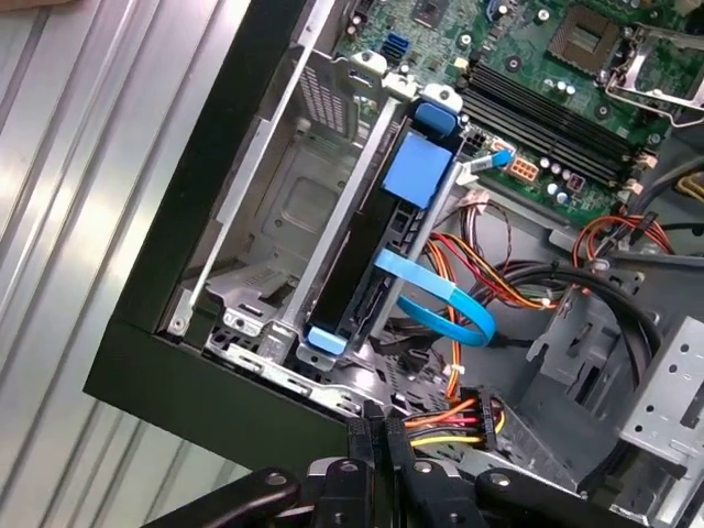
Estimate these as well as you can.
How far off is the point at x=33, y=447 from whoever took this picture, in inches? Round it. 14 in.
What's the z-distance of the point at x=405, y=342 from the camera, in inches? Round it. 11 in.
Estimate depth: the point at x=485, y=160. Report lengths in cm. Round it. 27 cm.
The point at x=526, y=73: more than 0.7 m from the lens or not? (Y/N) N.
